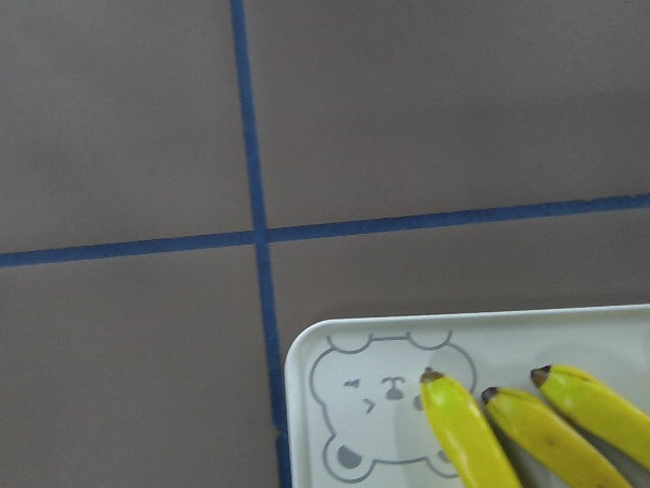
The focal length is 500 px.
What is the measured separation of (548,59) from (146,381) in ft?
1.22

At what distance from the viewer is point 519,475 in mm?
333

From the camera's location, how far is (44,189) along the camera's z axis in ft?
1.19

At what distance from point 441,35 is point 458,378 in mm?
249

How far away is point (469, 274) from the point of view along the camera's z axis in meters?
0.35

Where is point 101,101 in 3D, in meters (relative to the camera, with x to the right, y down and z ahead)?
(-0.166, -0.105, 0.370)

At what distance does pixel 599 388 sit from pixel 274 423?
0.21 metres

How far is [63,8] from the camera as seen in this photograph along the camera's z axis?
379mm

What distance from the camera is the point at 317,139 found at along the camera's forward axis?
363 mm

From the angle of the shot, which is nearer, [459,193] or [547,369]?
[547,369]

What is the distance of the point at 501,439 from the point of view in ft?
1.09

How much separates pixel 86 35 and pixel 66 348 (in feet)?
0.76

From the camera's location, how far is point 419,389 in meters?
0.34

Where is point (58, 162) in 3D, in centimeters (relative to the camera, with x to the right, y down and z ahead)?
(-19.5, -6.0, 36.5)

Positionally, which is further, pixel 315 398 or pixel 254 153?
pixel 254 153

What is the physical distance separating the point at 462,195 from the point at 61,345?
0.991ft

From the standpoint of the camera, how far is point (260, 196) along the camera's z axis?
35.9 centimetres

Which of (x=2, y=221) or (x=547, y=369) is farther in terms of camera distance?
(x=2, y=221)

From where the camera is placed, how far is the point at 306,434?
0.34 meters

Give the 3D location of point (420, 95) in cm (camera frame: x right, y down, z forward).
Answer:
(7.0, -10.9, 36.5)

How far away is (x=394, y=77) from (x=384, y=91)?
13 millimetres
